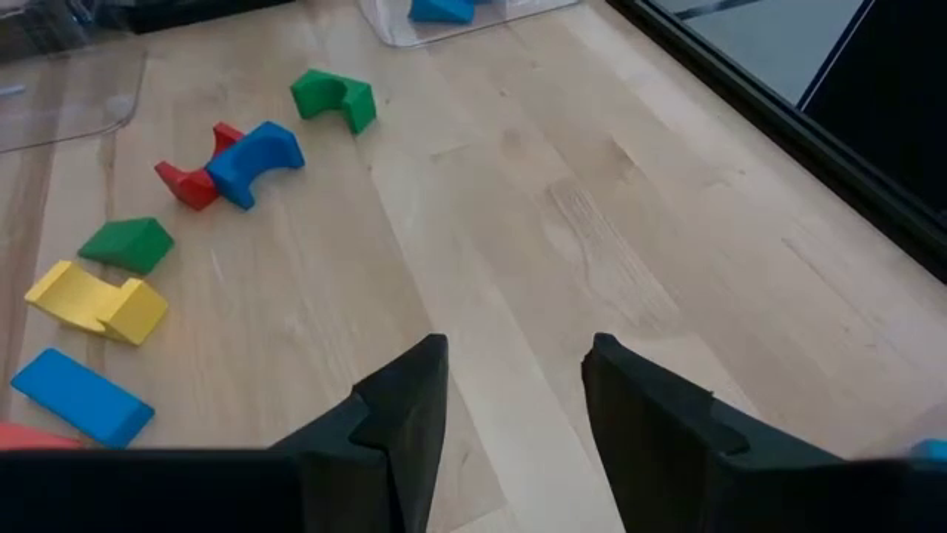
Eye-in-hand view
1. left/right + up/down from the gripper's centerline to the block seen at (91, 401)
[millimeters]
214 millimeters to the left; 98 millimeters down.
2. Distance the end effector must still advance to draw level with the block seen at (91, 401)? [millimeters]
About 113 millimeters.
